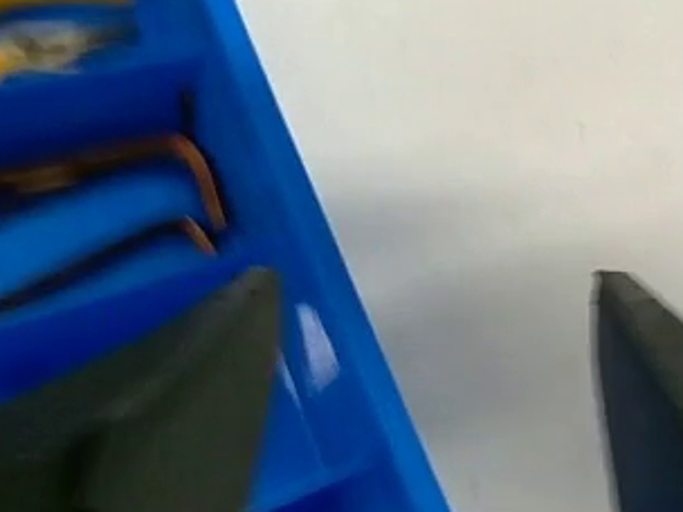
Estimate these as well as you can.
How far into the scene is point (77, 218), counting from the camera?
1. 65.9 cm
2. 36.3 cm
3. 119.7 cm
Answer:
2
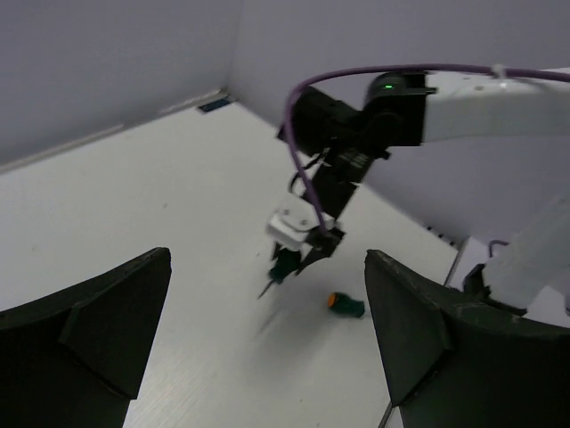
How far into the scene is point (181, 83), counting from the camera?
1. 84.7 cm
2. 18.1 cm
3. 39.2 cm
Answer:
1
